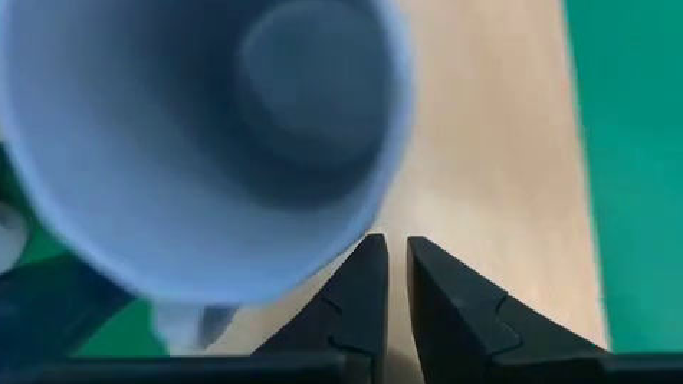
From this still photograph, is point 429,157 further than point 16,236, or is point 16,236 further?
point 16,236

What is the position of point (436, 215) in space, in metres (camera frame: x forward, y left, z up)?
(0.186, -0.038, -0.009)

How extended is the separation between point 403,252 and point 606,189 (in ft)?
0.609

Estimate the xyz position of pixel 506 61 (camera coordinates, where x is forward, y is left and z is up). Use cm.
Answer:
(16.7, -6.1, 4.8)

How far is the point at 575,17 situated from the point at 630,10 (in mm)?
32

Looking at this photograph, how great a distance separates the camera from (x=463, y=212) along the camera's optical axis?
18.3cm

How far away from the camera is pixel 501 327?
2.57 inches

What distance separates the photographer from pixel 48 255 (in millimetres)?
427

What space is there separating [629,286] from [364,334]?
0.318 meters

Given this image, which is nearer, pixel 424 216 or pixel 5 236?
pixel 424 216

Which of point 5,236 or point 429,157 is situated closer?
point 429,157

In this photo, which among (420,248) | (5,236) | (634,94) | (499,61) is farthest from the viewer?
(5,236)

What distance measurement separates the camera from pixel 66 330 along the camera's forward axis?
0.341 meters

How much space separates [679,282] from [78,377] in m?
0.365

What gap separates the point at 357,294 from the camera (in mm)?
75

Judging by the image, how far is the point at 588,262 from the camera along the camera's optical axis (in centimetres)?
17.6

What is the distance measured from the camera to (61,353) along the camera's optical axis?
0.334 m

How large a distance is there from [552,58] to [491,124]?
0.104 feet

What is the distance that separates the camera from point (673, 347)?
312 millimetres

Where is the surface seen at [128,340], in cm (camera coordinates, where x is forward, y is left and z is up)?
(42.6, 18.9, -13.1)

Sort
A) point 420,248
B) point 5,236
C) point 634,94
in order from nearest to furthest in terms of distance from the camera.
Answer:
point 420,248 < point 634,94 < point 5,236

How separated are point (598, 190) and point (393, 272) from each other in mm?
185

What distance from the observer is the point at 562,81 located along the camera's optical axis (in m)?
0.164
